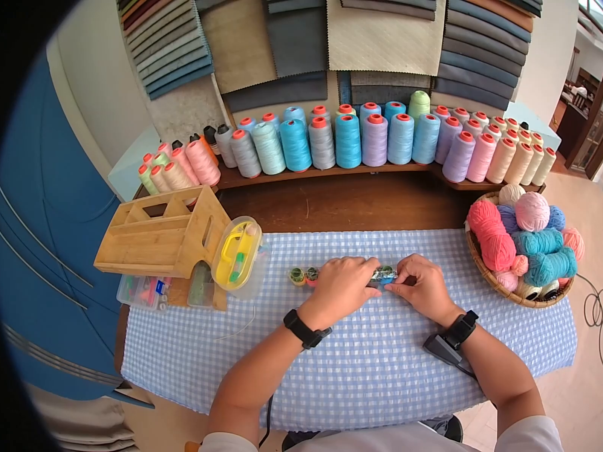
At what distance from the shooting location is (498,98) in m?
0.334

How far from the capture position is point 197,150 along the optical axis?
1.461 feet

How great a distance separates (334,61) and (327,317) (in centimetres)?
44.4

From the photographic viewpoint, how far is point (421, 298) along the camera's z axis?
0.318m

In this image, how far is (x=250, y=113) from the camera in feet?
1.660

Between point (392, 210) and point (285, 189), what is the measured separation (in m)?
0.276

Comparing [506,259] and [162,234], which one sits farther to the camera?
[162,234]

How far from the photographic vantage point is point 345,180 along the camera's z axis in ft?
1.899

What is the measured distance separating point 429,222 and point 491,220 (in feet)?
0.547

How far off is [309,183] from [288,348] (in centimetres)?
41.0

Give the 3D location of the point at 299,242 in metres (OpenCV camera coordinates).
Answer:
(-0.004, 0.034, 0.489)

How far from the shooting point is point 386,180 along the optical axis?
55.5cm

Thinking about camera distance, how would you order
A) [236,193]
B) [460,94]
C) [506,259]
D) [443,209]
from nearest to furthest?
[506,259] < [460,94] < [443,209] < [236,193]

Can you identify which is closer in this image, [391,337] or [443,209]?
[391,337]

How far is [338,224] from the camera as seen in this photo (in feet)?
1.640

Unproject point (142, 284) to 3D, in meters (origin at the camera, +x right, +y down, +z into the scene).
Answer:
(-0.384, 0.130, 0.443)

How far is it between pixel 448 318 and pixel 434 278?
7.2 cm

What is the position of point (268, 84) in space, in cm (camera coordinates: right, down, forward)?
(-8.4, -31.1, 44.2)

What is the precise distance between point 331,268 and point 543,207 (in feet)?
1.305

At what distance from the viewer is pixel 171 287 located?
466 millimetres

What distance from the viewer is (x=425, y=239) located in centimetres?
43.1

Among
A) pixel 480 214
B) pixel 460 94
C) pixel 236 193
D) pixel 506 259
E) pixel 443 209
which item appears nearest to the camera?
pixel 506 259

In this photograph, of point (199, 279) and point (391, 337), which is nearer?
point (391, 337)
